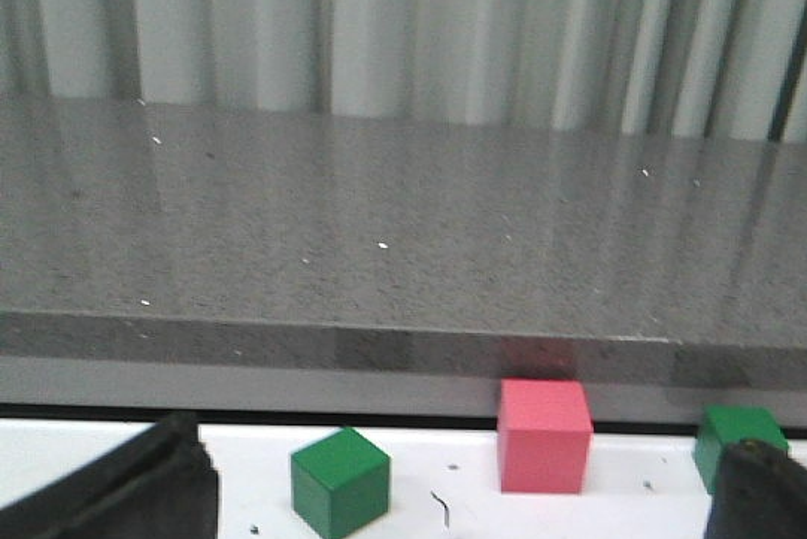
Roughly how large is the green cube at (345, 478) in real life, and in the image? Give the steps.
Physical size ~ 7.4 cm
Edges: (294, 510), (386, 454)
Size in the image = sqrt((386 - 294)**2 + (510 - 454)**2) = 108 px
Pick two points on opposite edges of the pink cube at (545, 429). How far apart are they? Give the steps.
Physical size ~ 7.9 cm
Edges: (545, 381), (545, 491)
Size in the image = 491 - 381 = 110 px
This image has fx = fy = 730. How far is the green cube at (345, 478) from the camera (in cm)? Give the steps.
Distance from the camera = focal length * physical size / size in the image = 730 * 7.4 / 108 = 50.0 cm
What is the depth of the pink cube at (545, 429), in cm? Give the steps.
Distance from the camera = focal length * physical size / size in the image = 730 * 7.9 / 110 = 52.4 cm
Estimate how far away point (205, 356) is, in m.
0.547
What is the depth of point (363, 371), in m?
0.557
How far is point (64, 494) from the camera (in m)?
0.074
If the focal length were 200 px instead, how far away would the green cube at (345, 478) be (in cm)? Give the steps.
Distance from the camera = focal length * physical size / size in the image = 200 * 7.4 / 108 = 13.7 cm
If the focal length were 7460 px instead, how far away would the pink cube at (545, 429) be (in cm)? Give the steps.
Distance from the camera = focal length * physical size / size in the image = 7460 * 7.9 / 110 = 535.8 cm
